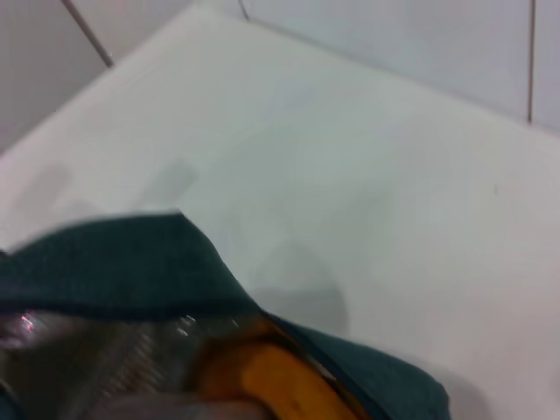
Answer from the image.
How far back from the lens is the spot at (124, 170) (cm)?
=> The camera is 59.8 centimetres from the spot at (124, 170).
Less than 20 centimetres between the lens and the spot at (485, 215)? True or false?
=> false
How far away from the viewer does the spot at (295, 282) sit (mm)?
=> Its depth is about 426 millimetres.
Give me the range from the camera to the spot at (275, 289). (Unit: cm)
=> Somewhere near 42.8 centimetres.
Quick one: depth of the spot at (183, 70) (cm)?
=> Depth: 67.3 centimetres.
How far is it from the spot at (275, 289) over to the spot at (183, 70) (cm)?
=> The distance is about 36.4 centimetres.
